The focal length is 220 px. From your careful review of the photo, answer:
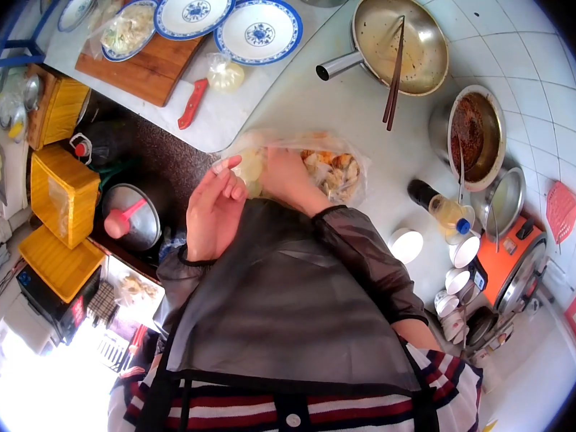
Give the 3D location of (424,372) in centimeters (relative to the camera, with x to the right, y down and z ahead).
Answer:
(14.2, 15.7, 15.0)

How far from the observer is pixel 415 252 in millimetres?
582

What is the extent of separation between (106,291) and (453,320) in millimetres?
1765

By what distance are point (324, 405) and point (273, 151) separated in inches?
14.39

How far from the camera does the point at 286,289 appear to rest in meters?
0.22

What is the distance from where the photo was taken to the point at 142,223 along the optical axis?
0.98 meters

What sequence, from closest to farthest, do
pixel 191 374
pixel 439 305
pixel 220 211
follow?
pixel 191 374, pixel 220 211, pixel 439 305

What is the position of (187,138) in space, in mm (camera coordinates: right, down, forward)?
(-224, -178, 440)

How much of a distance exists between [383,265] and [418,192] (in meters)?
0.30

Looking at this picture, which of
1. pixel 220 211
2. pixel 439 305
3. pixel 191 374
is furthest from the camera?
pixel 439 305

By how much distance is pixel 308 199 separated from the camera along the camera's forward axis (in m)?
0.34

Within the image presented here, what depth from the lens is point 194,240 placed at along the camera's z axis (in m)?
0.24

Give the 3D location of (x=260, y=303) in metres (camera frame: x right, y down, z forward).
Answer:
(-0.026, 0.083, 0.198)

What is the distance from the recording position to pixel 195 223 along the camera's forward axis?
238 mm

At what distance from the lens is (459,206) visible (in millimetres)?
390

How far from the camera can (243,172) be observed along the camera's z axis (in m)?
0.39

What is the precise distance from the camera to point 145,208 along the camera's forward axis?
3.140ft

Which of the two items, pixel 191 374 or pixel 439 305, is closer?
pixel 191 374

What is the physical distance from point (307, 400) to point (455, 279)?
0.85 metres

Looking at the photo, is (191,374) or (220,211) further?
(220,211)

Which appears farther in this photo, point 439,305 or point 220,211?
point 439,305

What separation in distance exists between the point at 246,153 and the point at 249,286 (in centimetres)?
24.8

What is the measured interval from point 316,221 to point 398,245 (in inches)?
14.49
